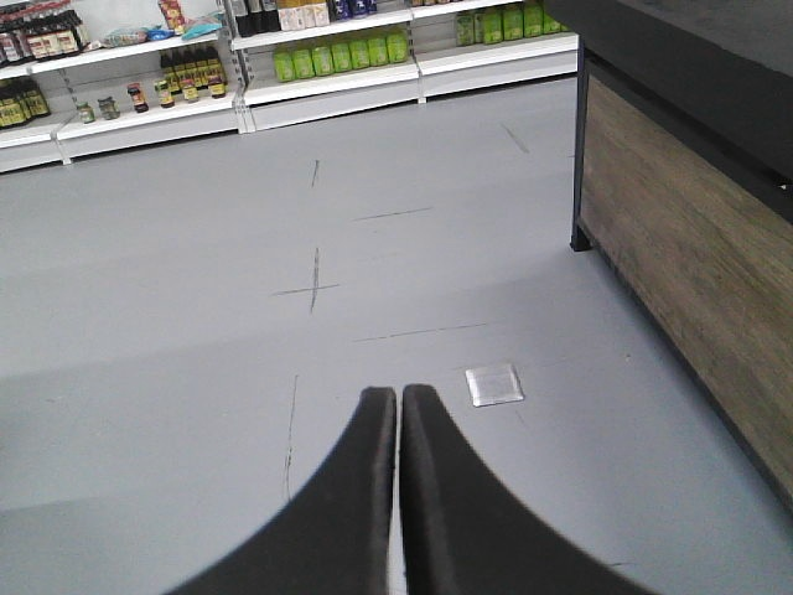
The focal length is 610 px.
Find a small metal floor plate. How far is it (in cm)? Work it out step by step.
Position in the image: (495, 383)
Edge pixels: (468, 389), (520, 380)
Apparent size = sqrt((520 - 468)^2 + (389 - 380)^2) = 53 px
Physical size: about 12.1 cm
Distance from the camera = focal length * physical size / apparent size = 610 * 12.1 / 53 = 139.3 cm
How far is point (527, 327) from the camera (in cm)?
157.5
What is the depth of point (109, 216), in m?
2.563
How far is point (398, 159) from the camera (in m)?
2.633
